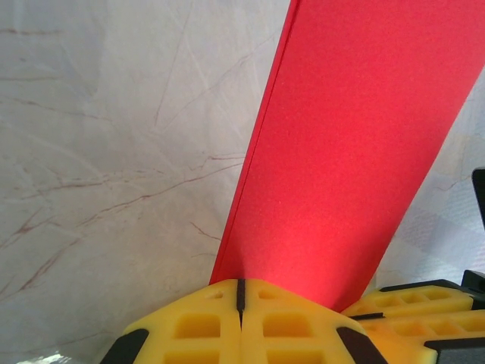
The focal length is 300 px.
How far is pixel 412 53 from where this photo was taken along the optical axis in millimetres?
101

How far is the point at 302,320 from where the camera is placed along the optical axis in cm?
6.9

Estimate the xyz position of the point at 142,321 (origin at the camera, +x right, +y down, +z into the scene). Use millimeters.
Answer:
(-21, 31, 66)

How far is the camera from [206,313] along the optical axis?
2.75 inches

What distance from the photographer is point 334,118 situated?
0.090 meters

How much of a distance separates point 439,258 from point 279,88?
20.0 centimetres

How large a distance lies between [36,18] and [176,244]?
52 millimetres

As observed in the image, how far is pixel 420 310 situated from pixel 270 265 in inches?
3.31

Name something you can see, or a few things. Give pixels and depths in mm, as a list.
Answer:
- paper (349, 152): 100 mm

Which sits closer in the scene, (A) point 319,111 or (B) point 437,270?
(A) point 319,111

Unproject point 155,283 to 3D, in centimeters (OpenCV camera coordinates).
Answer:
(-2.1, 2.5, 7.5)

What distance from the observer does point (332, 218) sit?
10.8cm

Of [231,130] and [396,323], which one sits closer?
[231,130]

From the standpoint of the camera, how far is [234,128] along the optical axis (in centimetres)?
7.2

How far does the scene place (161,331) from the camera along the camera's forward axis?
2.45 inches

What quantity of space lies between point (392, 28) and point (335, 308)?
4.51 inches

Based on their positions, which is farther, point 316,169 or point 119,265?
point 316,169

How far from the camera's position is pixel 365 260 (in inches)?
5.33
